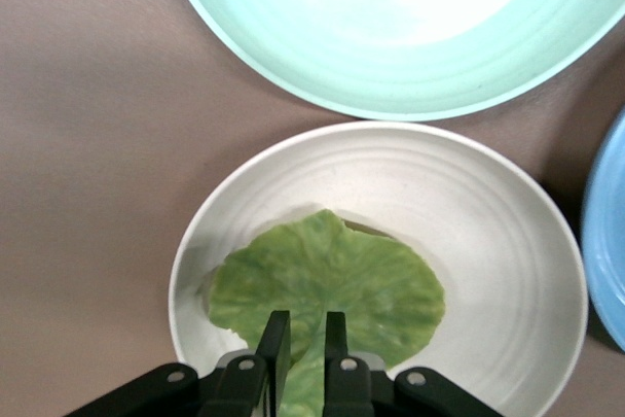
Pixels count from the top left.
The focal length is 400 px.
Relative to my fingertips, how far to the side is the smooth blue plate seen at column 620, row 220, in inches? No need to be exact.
right by 6 in
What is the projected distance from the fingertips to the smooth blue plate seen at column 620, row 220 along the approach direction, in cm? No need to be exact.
3 cm
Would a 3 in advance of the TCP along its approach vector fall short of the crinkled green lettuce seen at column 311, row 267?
no
